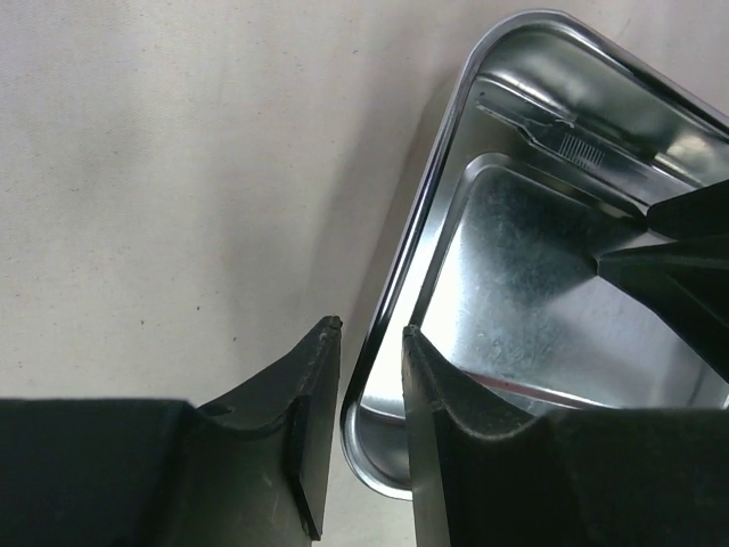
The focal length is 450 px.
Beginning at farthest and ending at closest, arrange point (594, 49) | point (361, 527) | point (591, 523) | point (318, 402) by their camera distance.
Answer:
1. point (361, 527)
2. point (594, 49)
3. point (318, 402)
4. point (591, 523)

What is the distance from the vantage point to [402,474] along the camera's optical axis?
0.182 meters

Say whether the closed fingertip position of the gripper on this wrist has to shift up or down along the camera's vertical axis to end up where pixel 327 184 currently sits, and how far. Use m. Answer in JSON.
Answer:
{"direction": "up", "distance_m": 0.053}

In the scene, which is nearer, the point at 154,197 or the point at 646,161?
the point at 154,197

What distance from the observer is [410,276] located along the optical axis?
181mm

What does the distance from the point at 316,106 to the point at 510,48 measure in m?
0.078

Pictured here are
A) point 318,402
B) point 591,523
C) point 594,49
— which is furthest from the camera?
point 594,49

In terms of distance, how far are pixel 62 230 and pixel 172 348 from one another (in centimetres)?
5.2

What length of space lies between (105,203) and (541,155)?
16.8 centimetres

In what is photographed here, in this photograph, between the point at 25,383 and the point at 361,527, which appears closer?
the point at 25,383

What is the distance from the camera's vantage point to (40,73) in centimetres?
13.4

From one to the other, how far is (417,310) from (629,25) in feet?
0.497

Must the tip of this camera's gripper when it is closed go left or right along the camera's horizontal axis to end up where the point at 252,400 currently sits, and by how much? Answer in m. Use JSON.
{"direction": "left", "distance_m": 0.021}

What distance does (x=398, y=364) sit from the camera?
183mm

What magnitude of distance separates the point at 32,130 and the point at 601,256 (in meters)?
0.218

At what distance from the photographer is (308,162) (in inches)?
6.32

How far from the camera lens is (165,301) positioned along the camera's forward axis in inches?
6.10

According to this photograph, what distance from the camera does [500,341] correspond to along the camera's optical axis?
0.197 metres

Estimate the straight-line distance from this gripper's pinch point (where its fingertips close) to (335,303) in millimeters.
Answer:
28

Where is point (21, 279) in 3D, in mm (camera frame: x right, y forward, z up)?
(-113, 142, -1)

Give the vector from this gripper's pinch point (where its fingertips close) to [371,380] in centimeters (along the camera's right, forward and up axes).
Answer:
(0.1, 3.1, -2.3)

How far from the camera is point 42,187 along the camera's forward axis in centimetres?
13.9

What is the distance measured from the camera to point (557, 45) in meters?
0.169

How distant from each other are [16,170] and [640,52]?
0.797 feet

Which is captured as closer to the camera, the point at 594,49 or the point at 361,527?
the point at 594,49

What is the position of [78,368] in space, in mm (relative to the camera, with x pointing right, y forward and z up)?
(-101, 151, -31)

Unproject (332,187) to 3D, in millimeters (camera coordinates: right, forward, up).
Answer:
(-15, 164, 33)
